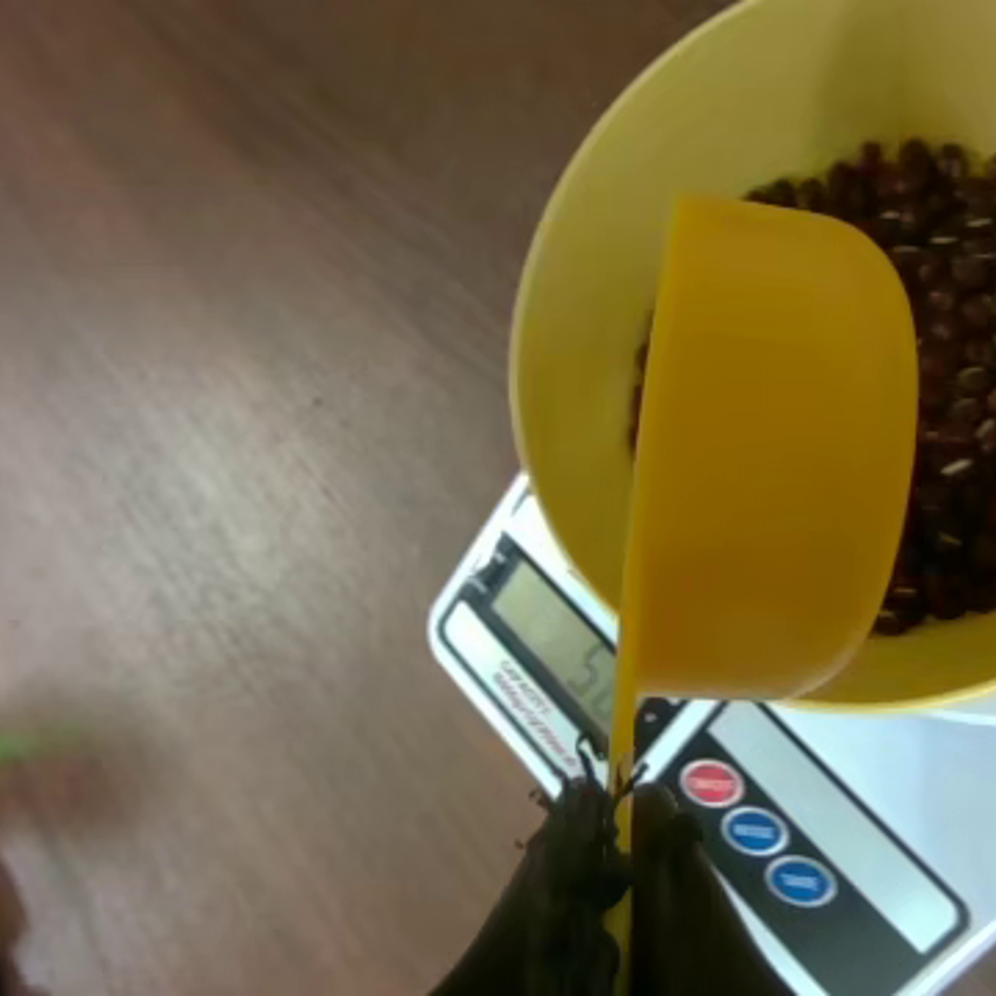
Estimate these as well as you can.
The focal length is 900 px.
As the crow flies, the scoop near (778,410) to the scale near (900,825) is 133 millimeters.
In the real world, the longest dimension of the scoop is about 55 millimeters.
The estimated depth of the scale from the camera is 189 millimeters.
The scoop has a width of 28 millimeters.
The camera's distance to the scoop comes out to 90 millimeters.
